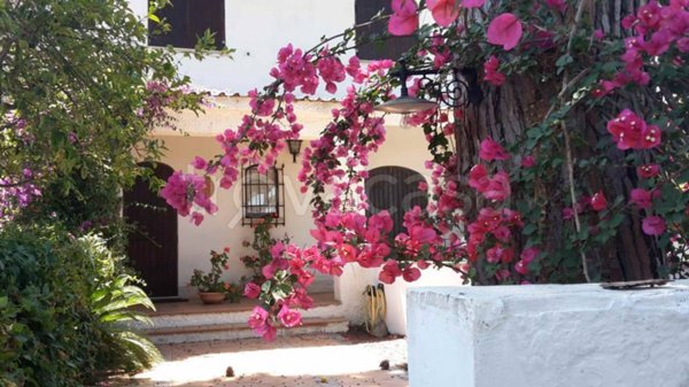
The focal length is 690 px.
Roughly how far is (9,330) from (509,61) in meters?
3.30

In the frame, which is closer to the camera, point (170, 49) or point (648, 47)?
point (648, 47)

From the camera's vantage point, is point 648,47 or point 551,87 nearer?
point 648,47

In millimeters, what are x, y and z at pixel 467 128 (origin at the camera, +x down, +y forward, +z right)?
(-286, 3023, 539)

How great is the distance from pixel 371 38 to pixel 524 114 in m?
0.88

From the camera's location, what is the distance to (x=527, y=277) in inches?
95.4

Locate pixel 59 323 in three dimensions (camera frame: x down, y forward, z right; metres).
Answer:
(0.98, 5.24, -2.16)

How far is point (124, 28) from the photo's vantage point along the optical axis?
4359 millimetres

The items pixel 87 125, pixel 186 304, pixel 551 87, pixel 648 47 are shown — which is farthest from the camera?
pixel 186 304

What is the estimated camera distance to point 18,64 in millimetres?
4117

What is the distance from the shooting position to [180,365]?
290 inches

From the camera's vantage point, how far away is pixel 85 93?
4422 mm

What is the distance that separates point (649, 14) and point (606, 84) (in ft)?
0.79

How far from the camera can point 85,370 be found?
611 centimetres

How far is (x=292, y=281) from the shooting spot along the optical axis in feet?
9.62

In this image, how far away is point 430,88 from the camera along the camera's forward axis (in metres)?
3.33

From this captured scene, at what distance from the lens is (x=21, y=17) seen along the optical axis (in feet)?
13.1

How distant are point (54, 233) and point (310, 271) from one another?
4265mm

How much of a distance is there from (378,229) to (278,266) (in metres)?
0.58

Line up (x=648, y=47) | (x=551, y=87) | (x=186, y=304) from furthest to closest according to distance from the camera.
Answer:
(x=186, y=304) > (x=551, y=87) > (x=648, y=47)

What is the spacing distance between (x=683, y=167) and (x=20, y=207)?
7476 mm

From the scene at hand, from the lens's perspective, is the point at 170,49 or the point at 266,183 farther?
the point at 266,183

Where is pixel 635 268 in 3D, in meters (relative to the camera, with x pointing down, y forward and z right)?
(0.27, 2.47, 1.04)
